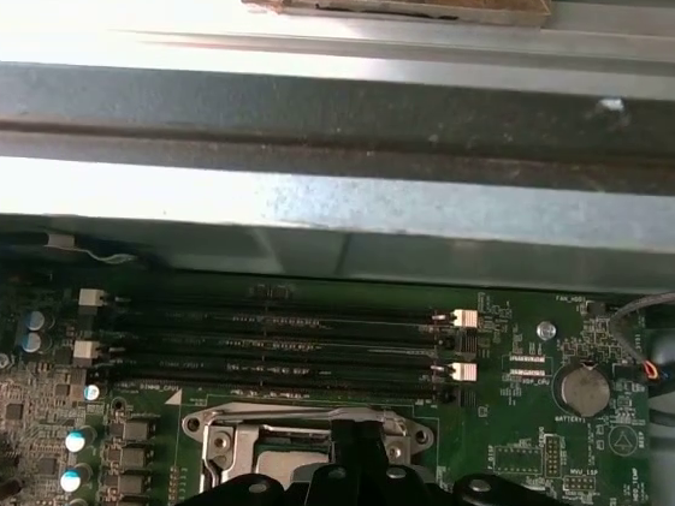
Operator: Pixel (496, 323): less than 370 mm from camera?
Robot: yes
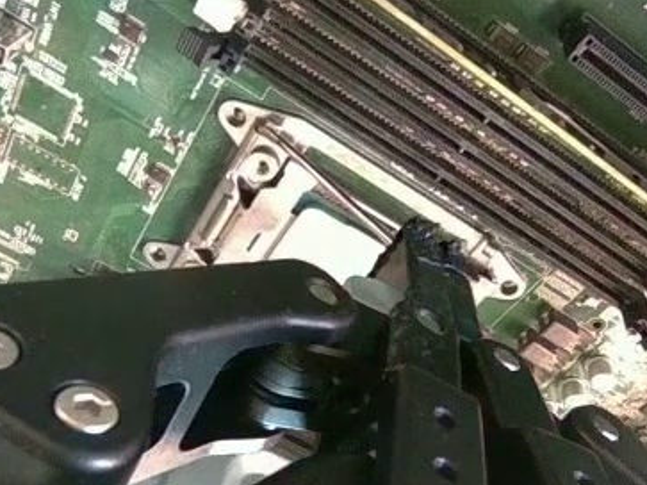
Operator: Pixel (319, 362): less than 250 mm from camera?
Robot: yes
